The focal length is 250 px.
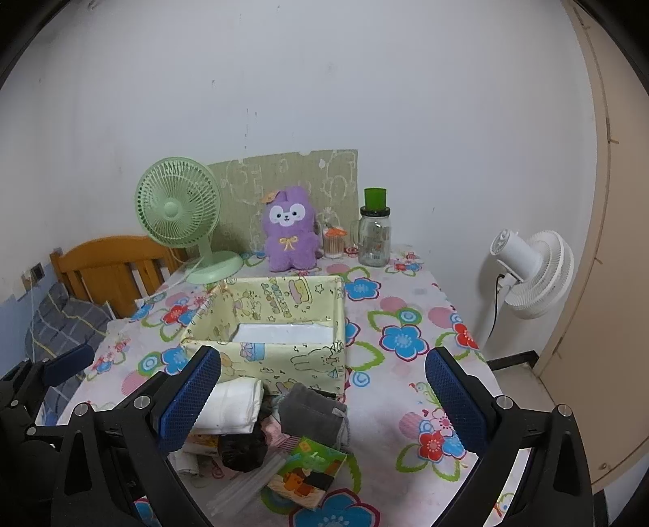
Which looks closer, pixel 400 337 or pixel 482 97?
pixel 400 337

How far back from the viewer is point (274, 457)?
191mm

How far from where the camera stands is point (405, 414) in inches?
10.20

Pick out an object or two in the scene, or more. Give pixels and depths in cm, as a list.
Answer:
- grey fabric pouch [314, 412]: 23.7 cm
- yellow cartoon-print fabric box [276, 328]: 40.1 cm
- colourful booklet [308, 474]: 18.2 cm
- white floor fan [531, 274]: 52.5 cm
- folded white cloth [233, 403]: 21.9 cm

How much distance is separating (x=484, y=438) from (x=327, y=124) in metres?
0.680

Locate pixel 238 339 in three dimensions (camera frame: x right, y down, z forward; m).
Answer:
(-0.140, 0.103, 0.390)

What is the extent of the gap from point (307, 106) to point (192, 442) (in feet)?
2.354

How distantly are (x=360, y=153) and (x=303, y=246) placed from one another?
293 mm

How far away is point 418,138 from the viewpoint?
568 mm

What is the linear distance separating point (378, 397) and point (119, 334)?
530 mm

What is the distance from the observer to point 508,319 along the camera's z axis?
87.6 centimetres

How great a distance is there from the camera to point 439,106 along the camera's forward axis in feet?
1.694

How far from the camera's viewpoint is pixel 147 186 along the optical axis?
419mm

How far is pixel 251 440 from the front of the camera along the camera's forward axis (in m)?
0.199

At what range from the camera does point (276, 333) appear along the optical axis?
39.4cm

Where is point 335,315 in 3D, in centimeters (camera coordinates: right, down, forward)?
(1.6, 4.8, 30.8)

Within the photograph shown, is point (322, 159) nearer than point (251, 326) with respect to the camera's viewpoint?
No

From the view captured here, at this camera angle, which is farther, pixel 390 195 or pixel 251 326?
pixel 390 195
